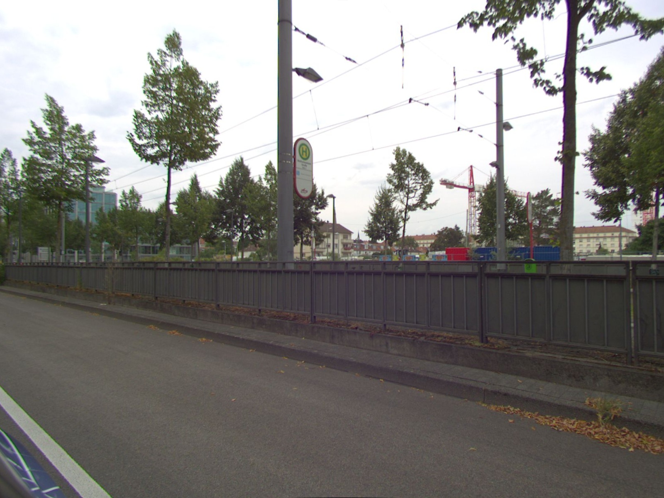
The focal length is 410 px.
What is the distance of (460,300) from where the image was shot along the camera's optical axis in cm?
494

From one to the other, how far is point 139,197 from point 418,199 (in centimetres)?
3084

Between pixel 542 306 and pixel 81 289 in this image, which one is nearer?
pixel 542 306

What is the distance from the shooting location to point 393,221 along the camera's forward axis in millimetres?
33825

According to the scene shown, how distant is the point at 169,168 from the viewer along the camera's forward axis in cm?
1132

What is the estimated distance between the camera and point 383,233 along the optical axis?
113 feet

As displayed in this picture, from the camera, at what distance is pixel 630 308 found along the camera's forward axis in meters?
3.80

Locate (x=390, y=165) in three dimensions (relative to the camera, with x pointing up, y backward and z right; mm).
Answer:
(3800, -19262, 2750)

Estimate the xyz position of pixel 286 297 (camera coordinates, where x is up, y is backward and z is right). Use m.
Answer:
(-0.81, -7.13, -0.78)

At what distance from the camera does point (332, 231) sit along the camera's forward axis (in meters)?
23.2

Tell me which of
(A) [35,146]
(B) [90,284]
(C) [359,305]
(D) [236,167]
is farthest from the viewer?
(D) [236,167]

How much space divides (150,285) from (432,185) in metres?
13.3

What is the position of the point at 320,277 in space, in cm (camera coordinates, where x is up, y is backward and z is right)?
(-44, -656, -18)

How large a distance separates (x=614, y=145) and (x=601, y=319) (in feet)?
77.5

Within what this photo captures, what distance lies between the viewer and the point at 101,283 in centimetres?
1305

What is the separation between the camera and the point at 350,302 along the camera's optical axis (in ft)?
20.1

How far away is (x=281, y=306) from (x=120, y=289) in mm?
7045

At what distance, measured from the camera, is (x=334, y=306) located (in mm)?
6338

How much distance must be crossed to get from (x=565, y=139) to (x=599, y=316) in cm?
194

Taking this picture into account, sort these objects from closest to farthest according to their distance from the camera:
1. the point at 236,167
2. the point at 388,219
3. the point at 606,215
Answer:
the point at 606,215, the point at 388,219, the point at 236,167

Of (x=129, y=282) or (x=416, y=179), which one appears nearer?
(x=129, y=282)

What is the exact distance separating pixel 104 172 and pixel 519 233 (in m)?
24.6

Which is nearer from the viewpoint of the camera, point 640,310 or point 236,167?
point 640,310
